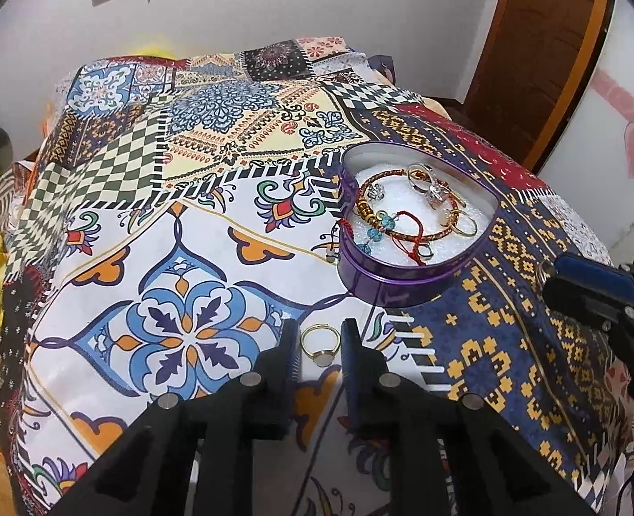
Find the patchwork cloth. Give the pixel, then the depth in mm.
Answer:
(196, 221), 158 mm

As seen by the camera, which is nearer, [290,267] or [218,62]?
[290,267]

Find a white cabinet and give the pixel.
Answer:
(632, 107)

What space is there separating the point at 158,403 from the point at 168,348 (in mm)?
48

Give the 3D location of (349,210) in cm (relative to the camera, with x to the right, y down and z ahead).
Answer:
(1.7, -2.4, 13.7)

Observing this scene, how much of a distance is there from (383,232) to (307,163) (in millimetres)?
94

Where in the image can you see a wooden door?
[538, 52]

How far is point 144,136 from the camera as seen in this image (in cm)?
20.0

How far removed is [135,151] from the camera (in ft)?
0.628

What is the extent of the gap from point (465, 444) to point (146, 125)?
31.5cm

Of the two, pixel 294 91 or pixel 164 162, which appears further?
pixel 294 91

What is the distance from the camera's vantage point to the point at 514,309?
126 mm

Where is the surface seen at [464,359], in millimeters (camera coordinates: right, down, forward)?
(73, 50, 114)

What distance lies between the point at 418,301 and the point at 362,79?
22.21 inches

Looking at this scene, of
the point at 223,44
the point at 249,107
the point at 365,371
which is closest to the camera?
the point at 365,371

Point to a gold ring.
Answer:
(319, 344)

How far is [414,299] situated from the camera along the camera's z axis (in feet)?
0.419

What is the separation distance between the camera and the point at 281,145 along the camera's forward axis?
0.666ft

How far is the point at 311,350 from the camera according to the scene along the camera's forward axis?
4.71 inches

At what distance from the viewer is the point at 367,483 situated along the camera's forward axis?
8.1 cm

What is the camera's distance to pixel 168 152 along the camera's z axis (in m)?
0.190

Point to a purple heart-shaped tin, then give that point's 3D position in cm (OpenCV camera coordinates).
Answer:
(392,285), at (3.4, 1.2, 11.9)
